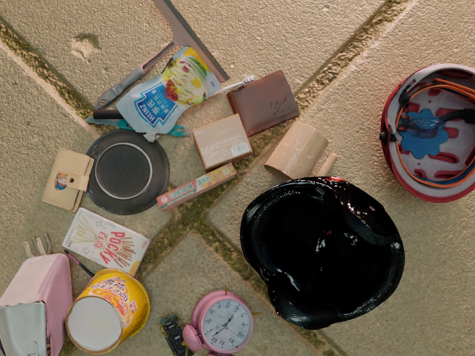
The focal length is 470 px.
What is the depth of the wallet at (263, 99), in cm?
93.8
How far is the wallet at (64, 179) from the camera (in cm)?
93.7
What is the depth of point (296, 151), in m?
0.867
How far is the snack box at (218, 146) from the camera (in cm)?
90.2
